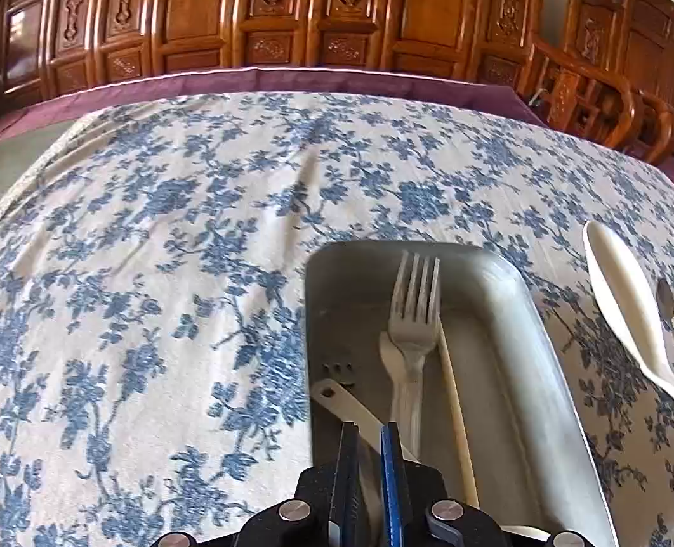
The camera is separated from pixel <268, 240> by 29 cm.
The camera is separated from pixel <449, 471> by 18 cm.
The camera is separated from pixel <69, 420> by 18 cm.
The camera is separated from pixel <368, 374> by 21 cm.
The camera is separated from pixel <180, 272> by 26 cm.
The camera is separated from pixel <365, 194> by 35 cm.
